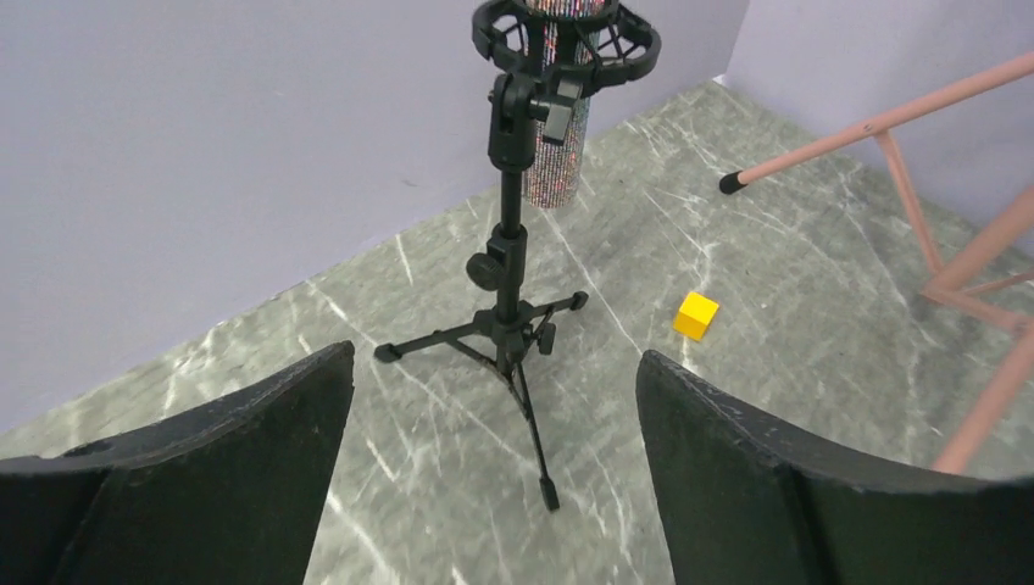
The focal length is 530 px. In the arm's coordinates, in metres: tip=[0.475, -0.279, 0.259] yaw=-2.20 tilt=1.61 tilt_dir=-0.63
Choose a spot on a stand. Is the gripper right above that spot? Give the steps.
Stand: at (510, 274)
Where the gripper would land: (499, 573)
Gap right in the picture ≈ 0.004 m
Gap up in the picture ≈ 0.115 m
Picture right, in the arm's axes = (cos(yaw), sin(yaw)) = (cos(-2.20), sin(-2.20)) = (-0.589, -0.808)
Picture up, in the arm's axes = (-sin(yaw), cos(yaw)) = (0.808, -0.589)
Move = gap right · picture right + gap up · picture up = 0.004 · (-0.589, -0.808) + 0.115 · (0.808, -0.589) = (0.091, -0.071) m
Target = tip + move = (0.475, -0.279) + (0.091, -0.071) = (0.566, -0.350) m
Length of the move = √(0.091² + (-0.071)²) = 0.115 m
Lined up (within 0.02 m)? 0.115 ≥ 0.02, so no
